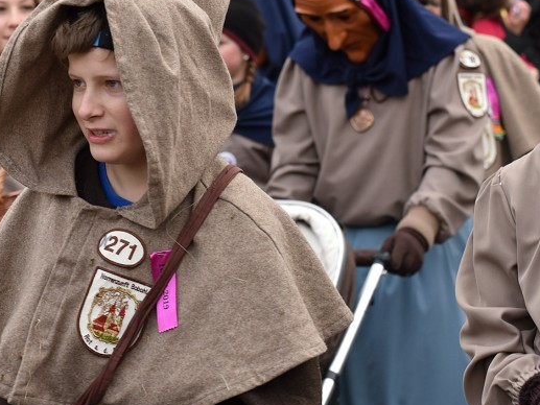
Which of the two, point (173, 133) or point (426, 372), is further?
point (426, 372)

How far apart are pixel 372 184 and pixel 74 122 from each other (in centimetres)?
236

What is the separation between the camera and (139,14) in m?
3.08

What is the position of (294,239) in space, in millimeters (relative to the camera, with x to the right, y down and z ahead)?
(58, 90, 3323)

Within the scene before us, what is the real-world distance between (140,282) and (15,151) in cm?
52

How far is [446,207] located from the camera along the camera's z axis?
5371 millimetres

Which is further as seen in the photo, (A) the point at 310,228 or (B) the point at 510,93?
(B) the point at 510,93

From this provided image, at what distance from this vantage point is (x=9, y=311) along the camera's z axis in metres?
3.38

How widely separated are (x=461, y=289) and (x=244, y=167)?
2.83 meters

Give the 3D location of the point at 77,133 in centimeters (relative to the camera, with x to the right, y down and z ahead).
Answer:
(-48, -17, 348)

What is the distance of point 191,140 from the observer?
3.19 m

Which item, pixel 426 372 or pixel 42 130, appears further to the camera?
pixel 426 372

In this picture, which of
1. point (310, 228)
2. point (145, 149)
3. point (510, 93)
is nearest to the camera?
point (145, 149)

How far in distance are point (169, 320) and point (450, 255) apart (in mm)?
2864

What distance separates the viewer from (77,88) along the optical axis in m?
3.26

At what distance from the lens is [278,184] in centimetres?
577

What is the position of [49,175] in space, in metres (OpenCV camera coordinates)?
(-0.54, -0.07, 3.42)

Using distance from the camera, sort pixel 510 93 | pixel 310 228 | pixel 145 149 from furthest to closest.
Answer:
pixel 510 93 > pixel 310 228 > pixel 145 149

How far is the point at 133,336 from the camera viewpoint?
314 cm

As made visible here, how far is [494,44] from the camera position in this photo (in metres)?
6.08

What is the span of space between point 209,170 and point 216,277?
0.29 metres

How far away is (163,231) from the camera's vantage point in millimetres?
3218

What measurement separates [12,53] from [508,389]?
1.44 m
